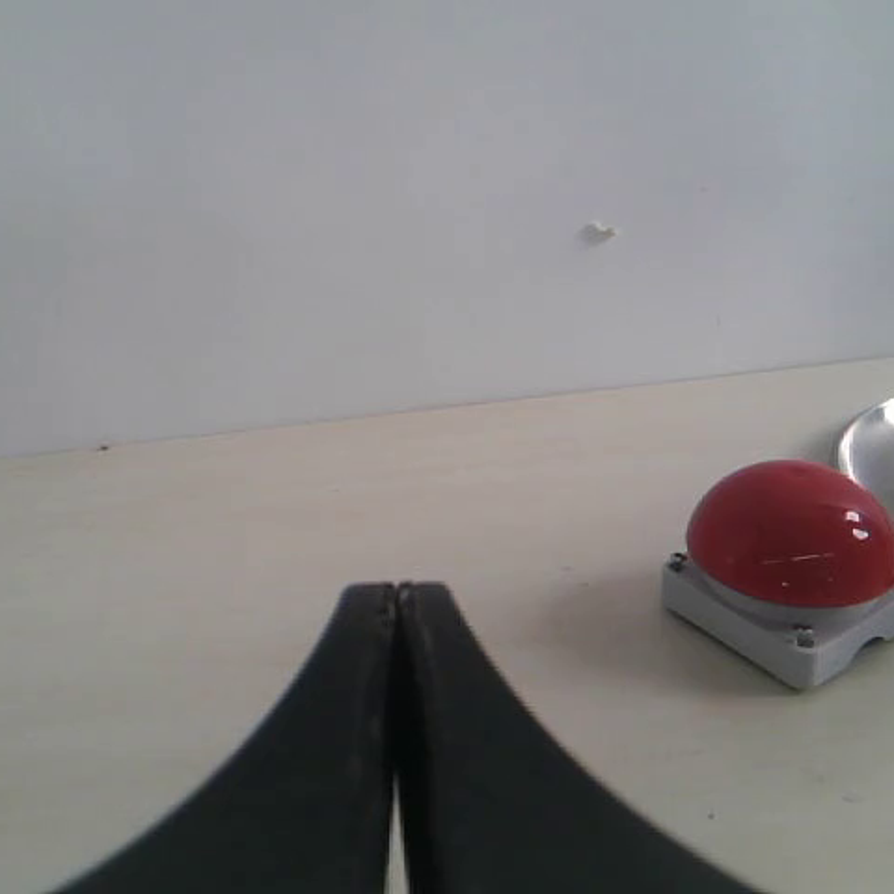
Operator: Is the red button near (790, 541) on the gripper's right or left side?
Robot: right
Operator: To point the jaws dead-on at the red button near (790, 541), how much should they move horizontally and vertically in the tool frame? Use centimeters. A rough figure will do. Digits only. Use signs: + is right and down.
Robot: (17, 12)
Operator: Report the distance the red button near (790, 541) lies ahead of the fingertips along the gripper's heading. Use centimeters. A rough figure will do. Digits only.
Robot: 25
